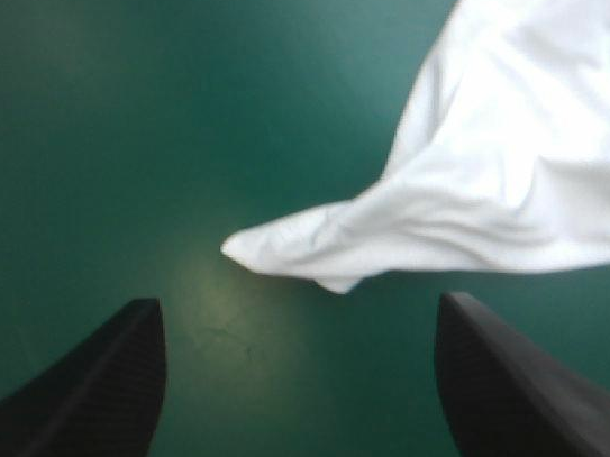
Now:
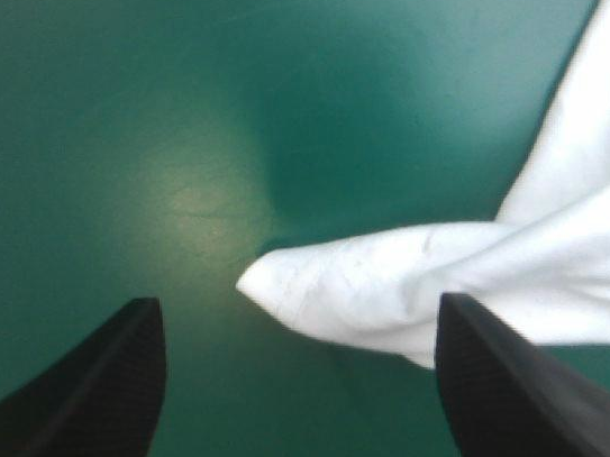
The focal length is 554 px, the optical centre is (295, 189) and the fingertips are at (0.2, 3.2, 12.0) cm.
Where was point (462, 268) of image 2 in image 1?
[337, 217]
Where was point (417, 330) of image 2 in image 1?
[320, 260]
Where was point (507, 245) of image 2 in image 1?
[358, 201]
